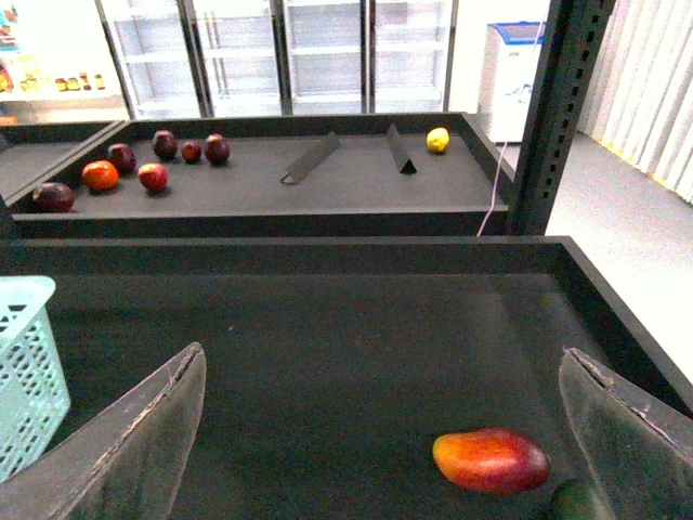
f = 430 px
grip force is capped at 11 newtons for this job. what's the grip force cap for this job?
11 newtons
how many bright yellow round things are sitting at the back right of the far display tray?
there's just one.
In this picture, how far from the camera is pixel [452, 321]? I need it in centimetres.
72.5 cm.
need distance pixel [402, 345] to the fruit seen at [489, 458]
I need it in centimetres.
24.1 cm.
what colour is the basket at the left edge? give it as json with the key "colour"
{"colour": "white"}
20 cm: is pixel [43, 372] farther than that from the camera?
Yes.
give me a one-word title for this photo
produce
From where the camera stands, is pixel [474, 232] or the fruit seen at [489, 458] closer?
The fruit seen at [489, 458].
